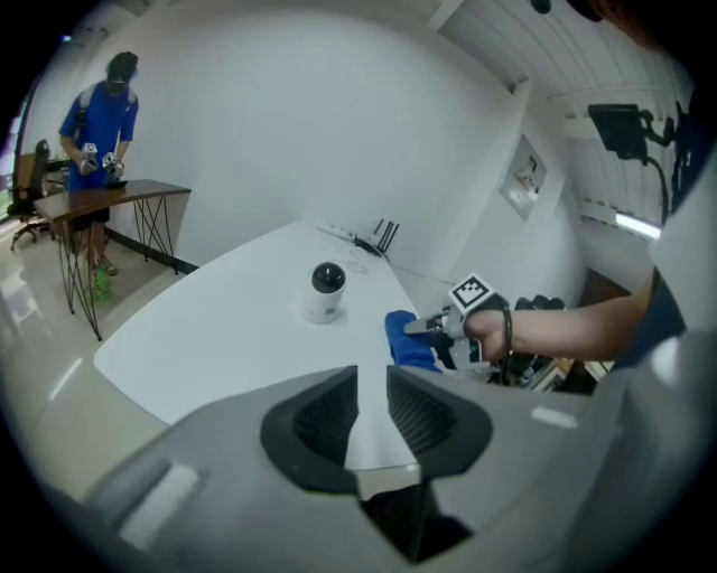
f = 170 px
> Give the 3D distance separating the spot at pixel (504, 294) and the spot at pixel (425, 194). Give it in cm. Round it. Write numbers in words.
One hundred twenty-seven centimetres.
> Which is closer: the spot at pixel (504, 294), the spot at pixel (509, 182)?
The spot at pixel (509, 182).
> Could you estimate how far the spot at pixel (278, 141) is from the camera in cm? Round it. Write numbers in words.
Eighty-two centimetres.
> Depth comparison between the spot at pixel (211, 306) and the spot at pixel (421, 200): which is farther?
The spot at pixel (421, 200).
